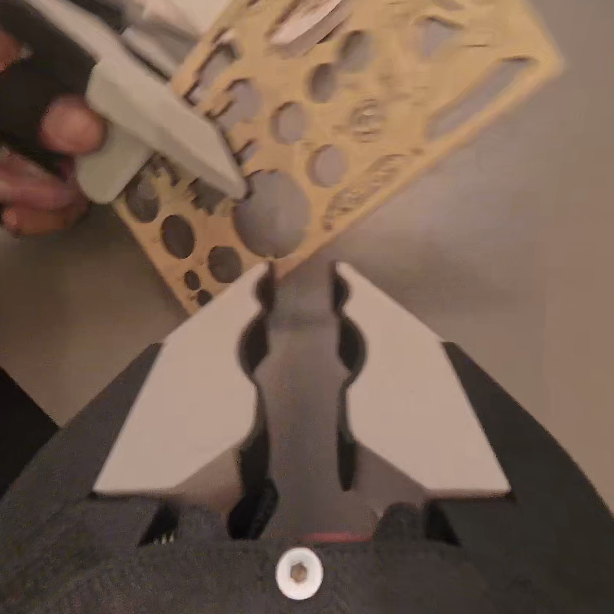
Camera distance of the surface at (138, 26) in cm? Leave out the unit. 30.3
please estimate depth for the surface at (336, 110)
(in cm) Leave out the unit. 13.6
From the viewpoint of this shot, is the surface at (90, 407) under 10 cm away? Yes.
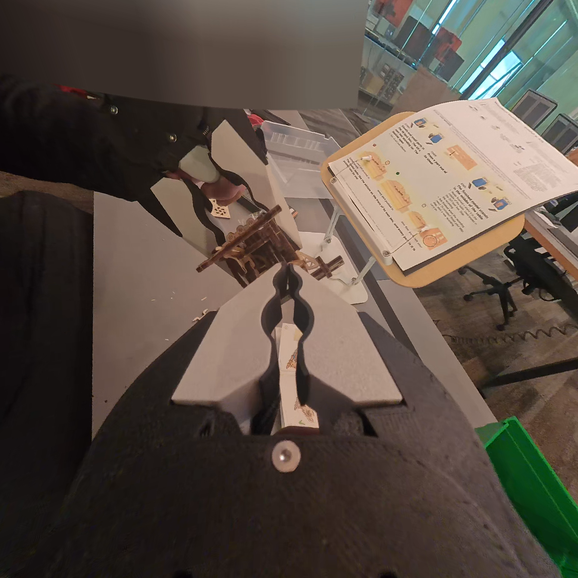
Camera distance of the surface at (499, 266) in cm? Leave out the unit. 311.4
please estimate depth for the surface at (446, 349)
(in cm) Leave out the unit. 64.2
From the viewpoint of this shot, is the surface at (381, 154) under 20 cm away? No.
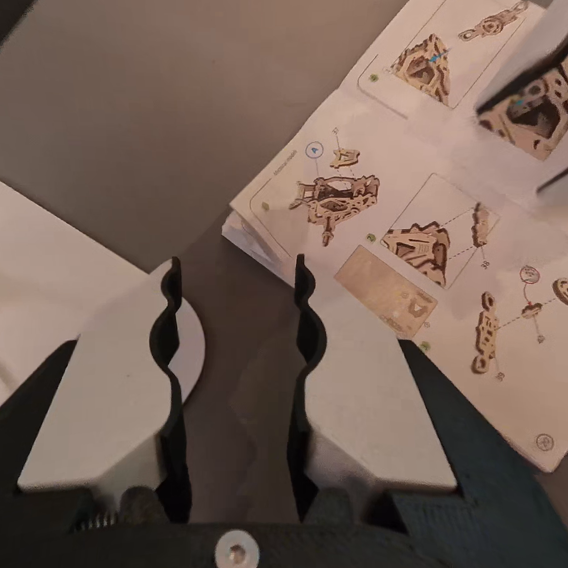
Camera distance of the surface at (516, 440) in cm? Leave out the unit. 15.7
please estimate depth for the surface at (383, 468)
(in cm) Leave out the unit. 6.5
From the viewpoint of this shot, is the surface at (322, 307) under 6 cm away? No.
